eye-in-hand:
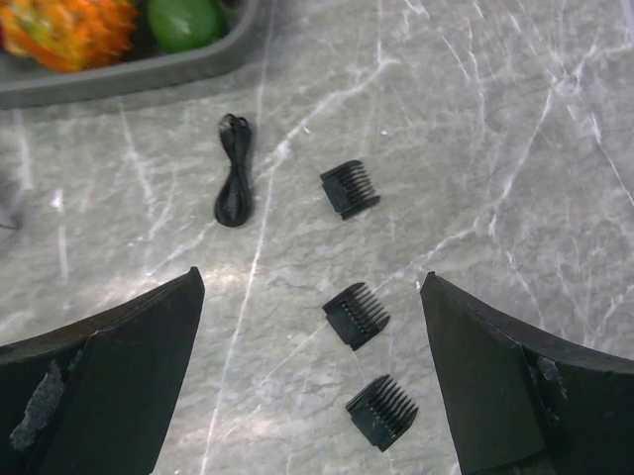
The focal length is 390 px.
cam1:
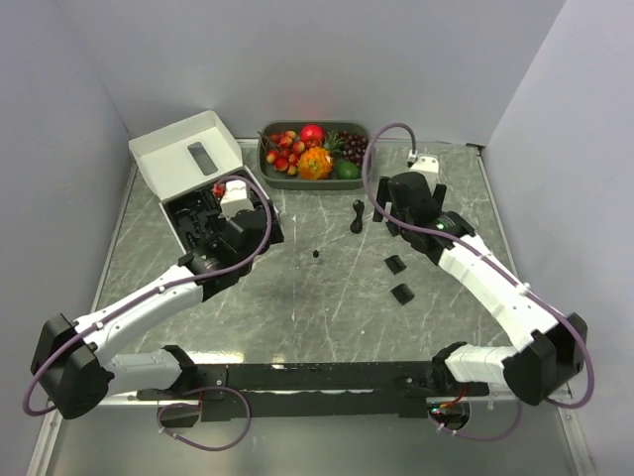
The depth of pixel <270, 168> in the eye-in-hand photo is 38.7 centimetres.
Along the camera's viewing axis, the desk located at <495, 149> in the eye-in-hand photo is 38.1 centimetres out.
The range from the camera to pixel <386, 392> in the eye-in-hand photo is 34.9 centimetres.
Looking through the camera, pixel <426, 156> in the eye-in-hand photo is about 38.3 centimetres away.
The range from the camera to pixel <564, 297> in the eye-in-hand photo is 35.9 centimetres.
